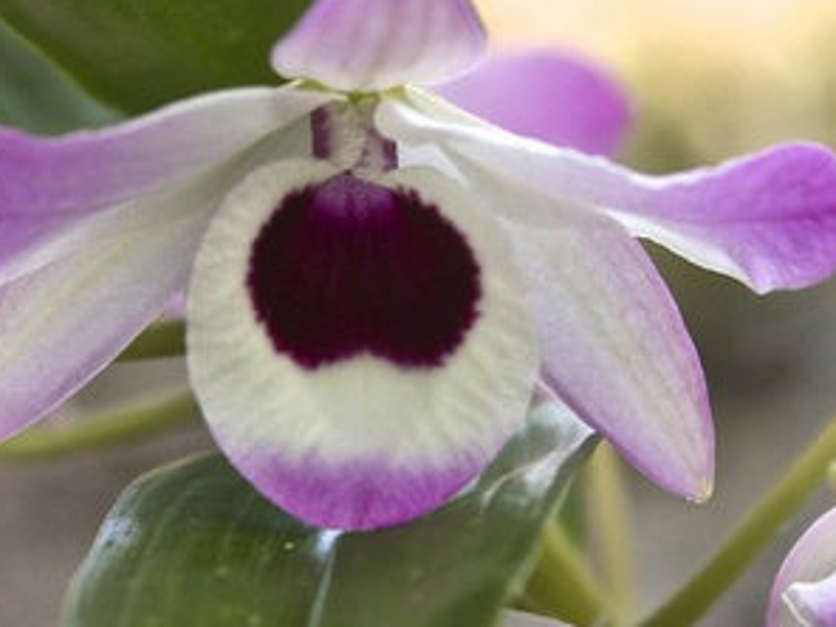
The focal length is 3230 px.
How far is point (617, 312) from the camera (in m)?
0.169
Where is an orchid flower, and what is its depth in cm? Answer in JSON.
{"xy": [357, 261], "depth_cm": 16.7}
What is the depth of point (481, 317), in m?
0.164
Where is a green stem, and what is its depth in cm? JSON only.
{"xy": [786, 506], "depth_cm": 18.0}
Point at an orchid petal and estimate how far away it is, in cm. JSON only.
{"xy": [679, 210], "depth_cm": 15.9}
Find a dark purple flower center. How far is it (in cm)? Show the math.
Location: (362, 275)
Edges: (249, 255), (481, 295)
Size in pixels = √((481 - 249)² + (295 - 255)²) = 235 px
True size ≈ 1.2 cm
Depth = focal length · true size / size in pixels = 3230 · 1.2 / 235 = 16.5 cm
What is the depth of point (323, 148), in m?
0.170
